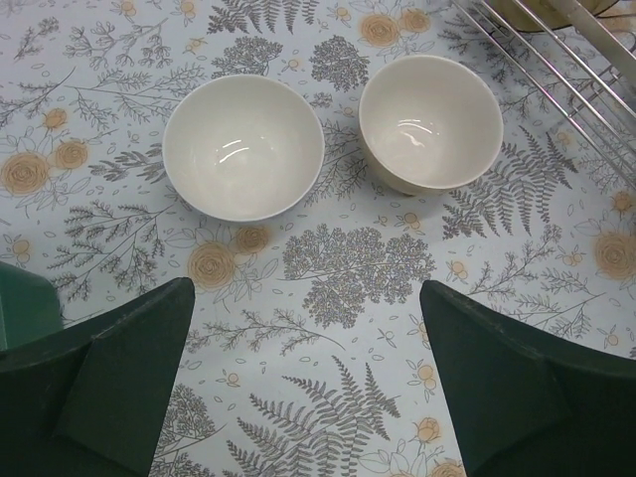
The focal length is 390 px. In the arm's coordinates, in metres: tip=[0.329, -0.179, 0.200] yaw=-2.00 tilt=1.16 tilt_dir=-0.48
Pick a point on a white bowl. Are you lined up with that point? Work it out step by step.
White bowl: pixel (243, 141)
Where the gripper would land, going straight down: (286, 324)
Gap right in the image ≈ -0.040 m
Gap up in the image ≈ 0.148 m
Image right, in the arm's axes = (cos(yaw), sin(yaw)) = (cos(-2.00), sin(-2.00)) = (-0.416, -0.909)
Image up, in the arm's axes = (-sin(yaw), cos(yaw)) = (0.909, -0.416)
Move = gap right × image right + gap up × image up = -0.040 × (-0.416, -0.909) + 0.148 × (0.909, -0.416) = (0.151, -0.025) m
Goal = tip + move = (0.329, -0.179) + (0.151, -0.025) = (0.480, -0.204) m
Distance to move = √(0.151² + (-0.025)²) = 0.153 m
Lined up (within 0.02 m)? 0.153 ≥ 0.02, so no
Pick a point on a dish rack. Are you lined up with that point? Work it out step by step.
Dish rack: pixel (583, 106)
Where the gripper would land, going straight down: (286, 324)
Gap right in the image ≈ 0.266 m
Gap up in the image ≈ 0.194 m
Image right, in the arm's axes = (cos(yaw), sin(yaw)) = (cos(-2.00), sin(-2.00)) = (-0.416, -0.909)
Image up, in the arm's axes = (-sin(yaw), cos(yaw)) = (0.909, -0.416)
Move = gap right × image right + gap up × image up = 0.266 × (-0.416, -0.909) + 0.194 × (0.909, -0.416) = (0.066, -0.322) m
Goal = tip + move = (0.329, -0.179) + (0.066, -0.322) = (0.395, -0.501) m
Distance to move = √(0.066² + (-0.322)²) = 0.329 m
Lined up (within 0.02 m)? 0.329 ≥ 0.02, so no
